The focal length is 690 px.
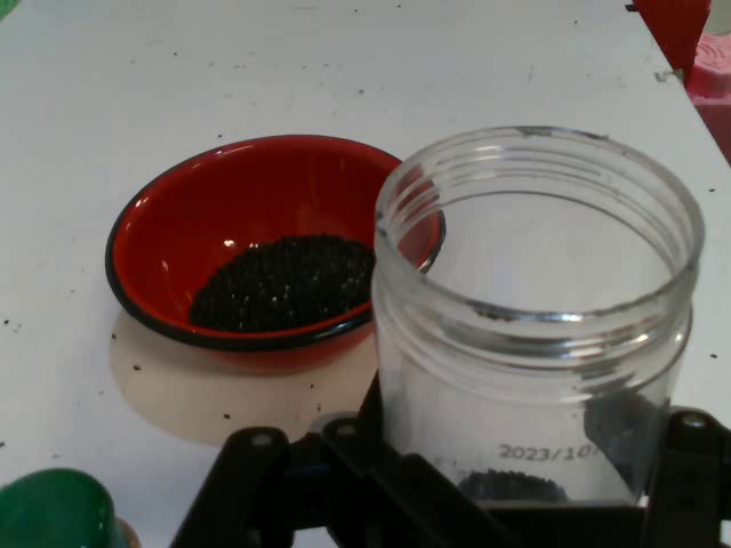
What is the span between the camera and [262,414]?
321mm

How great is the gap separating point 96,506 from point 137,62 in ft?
1.593

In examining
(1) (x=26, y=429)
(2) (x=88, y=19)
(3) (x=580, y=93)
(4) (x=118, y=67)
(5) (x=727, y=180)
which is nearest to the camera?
(1) (x=26, y=429)

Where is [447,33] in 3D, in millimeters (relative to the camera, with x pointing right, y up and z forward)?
(70, 207, 596)

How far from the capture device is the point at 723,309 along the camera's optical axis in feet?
1.144

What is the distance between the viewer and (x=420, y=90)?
1.736 feet

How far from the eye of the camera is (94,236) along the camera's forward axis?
16.58 inches

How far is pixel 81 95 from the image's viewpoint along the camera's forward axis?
54.8cm

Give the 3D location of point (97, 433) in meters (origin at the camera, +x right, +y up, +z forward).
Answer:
(-0.122, -0.073, 0.318)

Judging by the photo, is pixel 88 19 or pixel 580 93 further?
pixel 88 19

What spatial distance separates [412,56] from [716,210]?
273mm

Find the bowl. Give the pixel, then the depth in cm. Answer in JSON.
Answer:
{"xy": [246, 218], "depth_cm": 39.0}

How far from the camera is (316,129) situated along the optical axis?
0.497 metres

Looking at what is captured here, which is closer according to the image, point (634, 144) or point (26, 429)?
point (26, 429)

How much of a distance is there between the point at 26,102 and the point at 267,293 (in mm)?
337

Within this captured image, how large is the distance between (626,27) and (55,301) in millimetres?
492

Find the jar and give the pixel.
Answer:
[537, 331]

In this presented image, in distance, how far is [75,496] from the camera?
0.182 m

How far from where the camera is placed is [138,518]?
286mm
